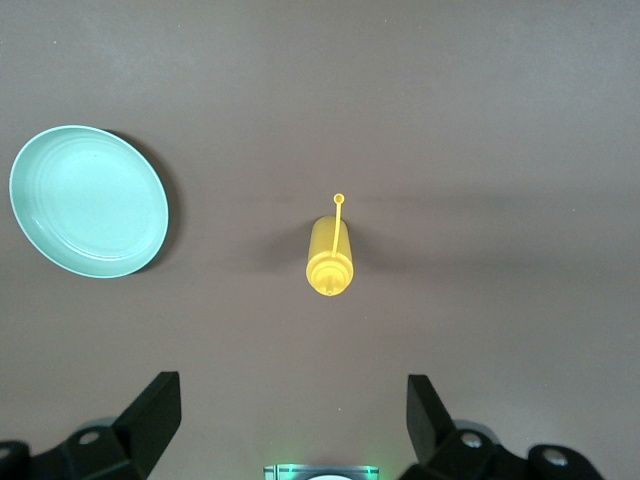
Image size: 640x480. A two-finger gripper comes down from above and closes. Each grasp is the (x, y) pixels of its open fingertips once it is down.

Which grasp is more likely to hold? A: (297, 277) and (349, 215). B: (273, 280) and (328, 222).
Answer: A

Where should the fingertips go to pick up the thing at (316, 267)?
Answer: [[310, 240], [360, 274]]

